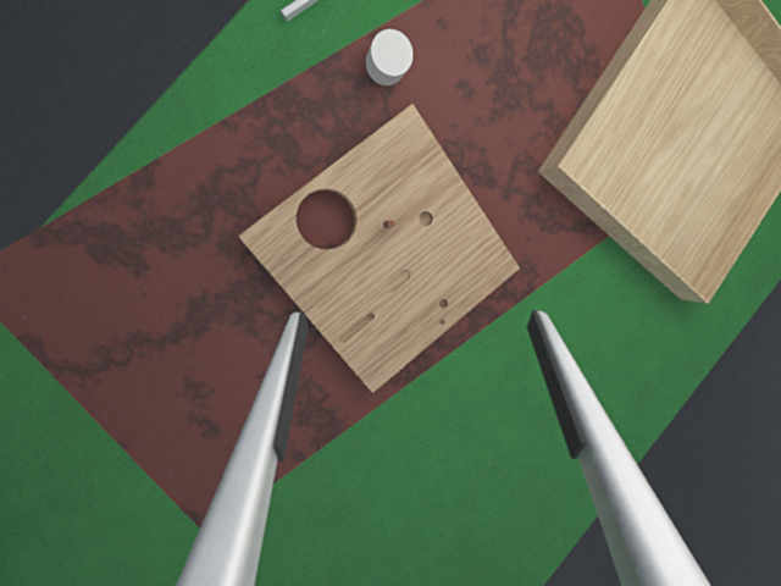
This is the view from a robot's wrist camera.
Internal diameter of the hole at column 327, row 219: 5.2 cm
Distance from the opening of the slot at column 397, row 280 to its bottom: 0.4 cm
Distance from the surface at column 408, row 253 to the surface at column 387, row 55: 16.4 cm
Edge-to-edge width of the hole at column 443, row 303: 0.9 cm
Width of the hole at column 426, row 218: 1.3 cm
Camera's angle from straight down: 16°
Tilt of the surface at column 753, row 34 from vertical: 0°
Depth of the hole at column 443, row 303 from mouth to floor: 0.6 cm
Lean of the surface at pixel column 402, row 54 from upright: 90°
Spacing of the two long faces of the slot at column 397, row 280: 1.1 cm
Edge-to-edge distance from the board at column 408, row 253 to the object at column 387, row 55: 2.3 cm
